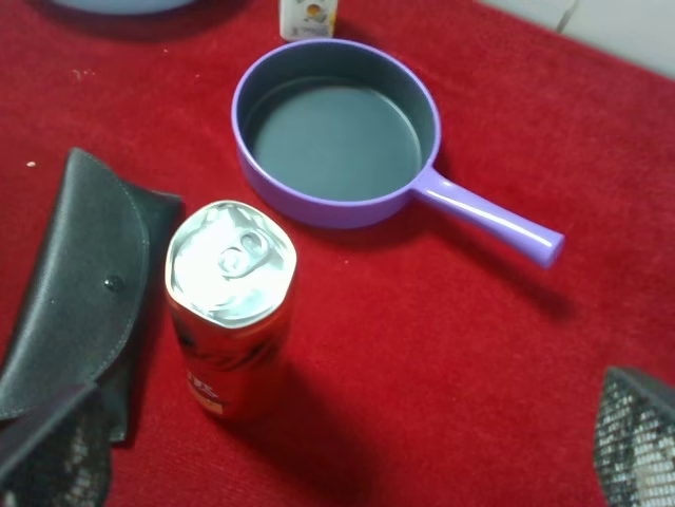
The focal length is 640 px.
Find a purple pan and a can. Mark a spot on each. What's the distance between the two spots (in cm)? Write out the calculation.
Purple pan: at (335, 124), depth ≈ 48.4 cm
Can: at (230, 258), depth ≈ 25.7 cm
Difference in the image plane ≈ 10.8 cm
Depth difference = 48.4 − 25.7 = 22.7 cm
Total distance = √(difference in the image plane² + depth difference²) = √(10.8² + 22.7²) = 25.1 cm
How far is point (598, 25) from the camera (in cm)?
57.6
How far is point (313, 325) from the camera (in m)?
0.408
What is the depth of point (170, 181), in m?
0.441
